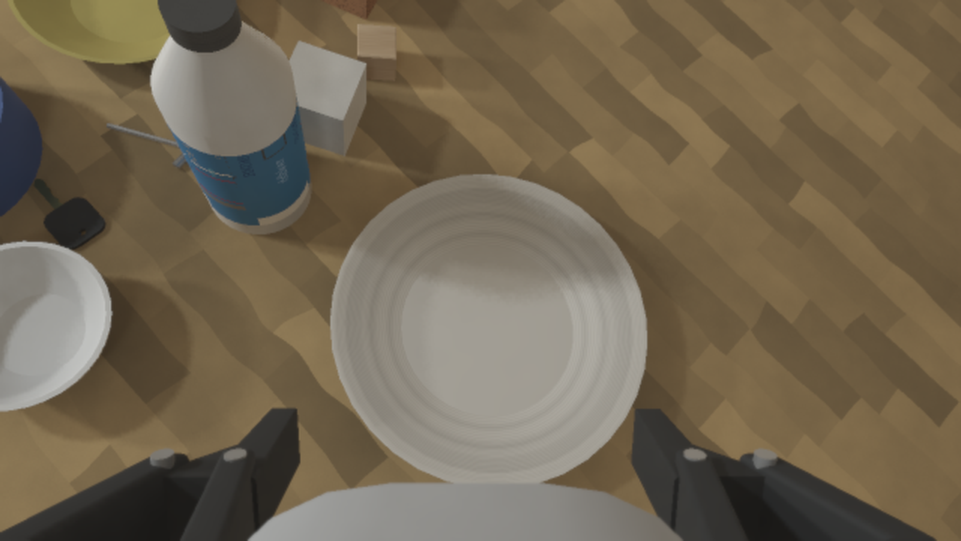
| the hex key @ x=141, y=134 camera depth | 41.8 cm |
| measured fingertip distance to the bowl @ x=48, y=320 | 32.1 cm |
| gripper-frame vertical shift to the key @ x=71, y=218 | up: 2.2 cm |
